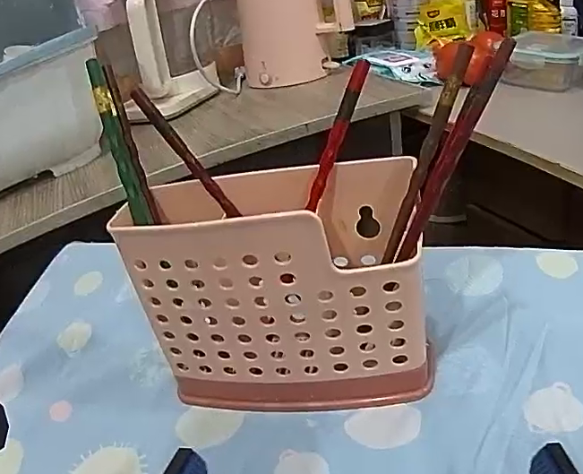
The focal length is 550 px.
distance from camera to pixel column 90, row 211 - 63.3 cm
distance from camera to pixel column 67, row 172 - 73.6 cm
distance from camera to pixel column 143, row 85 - 83.6 cm
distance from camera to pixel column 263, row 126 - 73.0 cm
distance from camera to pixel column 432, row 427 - 32.3 cm
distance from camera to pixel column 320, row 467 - 31.6 cm
